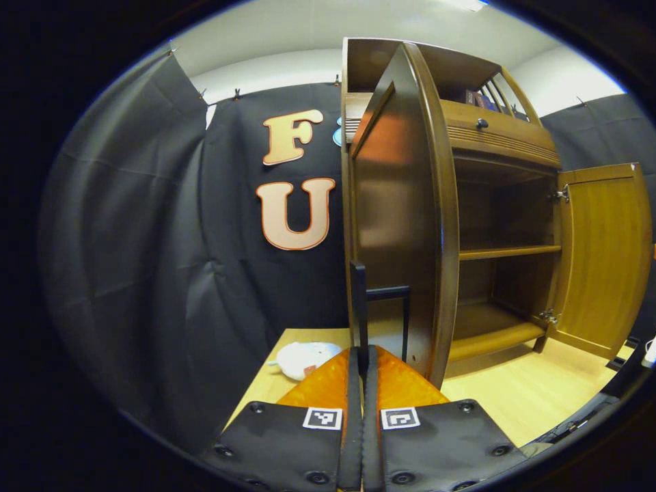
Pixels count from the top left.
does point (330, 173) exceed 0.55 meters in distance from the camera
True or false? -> true
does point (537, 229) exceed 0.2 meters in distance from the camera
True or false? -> true
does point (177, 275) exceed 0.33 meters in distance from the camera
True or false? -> true
